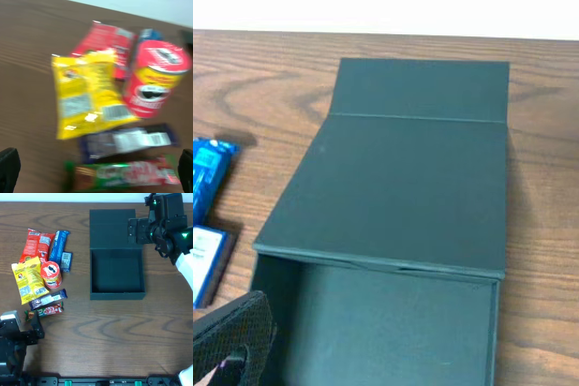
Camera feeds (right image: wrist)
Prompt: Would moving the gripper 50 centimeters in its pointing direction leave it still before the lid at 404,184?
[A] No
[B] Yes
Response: [A]

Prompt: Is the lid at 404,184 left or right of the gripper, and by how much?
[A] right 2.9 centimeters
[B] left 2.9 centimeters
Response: [B]

